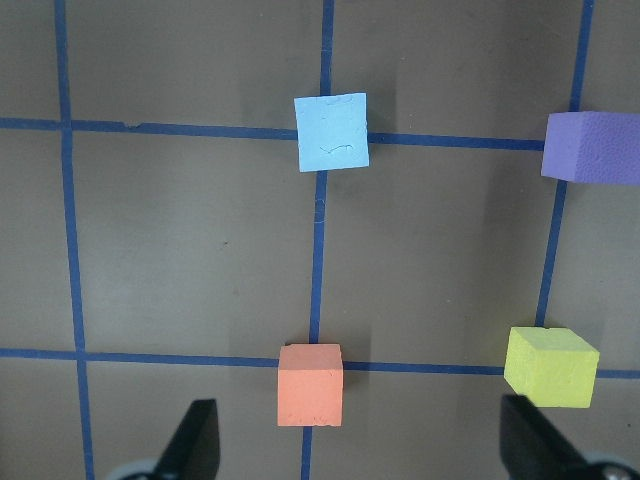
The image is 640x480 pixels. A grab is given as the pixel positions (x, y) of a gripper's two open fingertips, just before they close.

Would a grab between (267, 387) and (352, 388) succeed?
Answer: Yes

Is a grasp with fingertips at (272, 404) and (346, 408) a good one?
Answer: Yes

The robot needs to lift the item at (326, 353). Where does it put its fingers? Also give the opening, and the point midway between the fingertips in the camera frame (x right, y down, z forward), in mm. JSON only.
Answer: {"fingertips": [[270, 382], [351, 382]], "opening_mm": 80, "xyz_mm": [-11, 142, 464]}

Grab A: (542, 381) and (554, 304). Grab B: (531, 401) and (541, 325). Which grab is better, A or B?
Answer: B

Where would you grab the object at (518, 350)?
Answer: [[532, 401], [547, 325]]

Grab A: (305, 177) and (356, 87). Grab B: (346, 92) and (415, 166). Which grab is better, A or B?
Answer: A

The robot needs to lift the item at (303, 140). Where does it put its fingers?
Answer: [[287, 136], [374, 130]]

